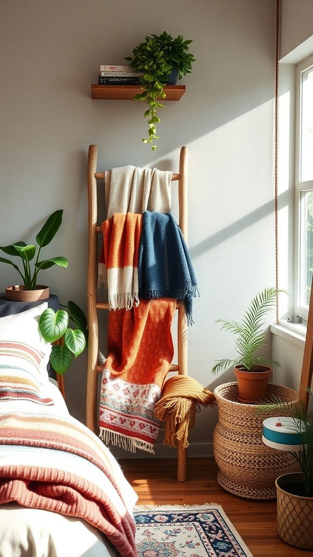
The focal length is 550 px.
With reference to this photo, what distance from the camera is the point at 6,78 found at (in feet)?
9.14

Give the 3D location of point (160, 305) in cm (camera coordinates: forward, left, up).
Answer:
(276, -2, -14)

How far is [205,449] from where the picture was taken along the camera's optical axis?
119 inches

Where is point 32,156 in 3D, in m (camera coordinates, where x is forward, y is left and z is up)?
(2.85, 0.64, 0.63)

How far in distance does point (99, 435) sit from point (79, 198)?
122 cm

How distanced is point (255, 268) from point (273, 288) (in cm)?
14

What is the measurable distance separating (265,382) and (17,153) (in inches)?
67.0

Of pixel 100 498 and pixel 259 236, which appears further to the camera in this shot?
pixel 259 236

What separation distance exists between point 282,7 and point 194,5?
0.46 m

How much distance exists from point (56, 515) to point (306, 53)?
7.98 feet

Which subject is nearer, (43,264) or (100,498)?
(100,498)

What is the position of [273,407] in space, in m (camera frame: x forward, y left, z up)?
(2.30, -0.49, -0.54)

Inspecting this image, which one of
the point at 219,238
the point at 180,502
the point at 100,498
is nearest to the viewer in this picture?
the point at 100,498

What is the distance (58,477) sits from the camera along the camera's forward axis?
1.36 meters

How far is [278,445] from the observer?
2164mm

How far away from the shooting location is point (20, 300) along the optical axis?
261 cm

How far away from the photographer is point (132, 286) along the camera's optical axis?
2.70 metres

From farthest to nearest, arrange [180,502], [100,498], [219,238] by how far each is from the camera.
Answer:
[219,238] > [180,502] > [100,498]

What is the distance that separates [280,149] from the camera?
2957 millimetres

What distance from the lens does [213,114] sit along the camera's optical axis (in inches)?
115

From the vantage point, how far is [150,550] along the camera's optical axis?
2.07m

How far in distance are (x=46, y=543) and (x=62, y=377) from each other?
1.55 m

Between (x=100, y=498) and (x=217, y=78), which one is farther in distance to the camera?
(x=217, y=78)
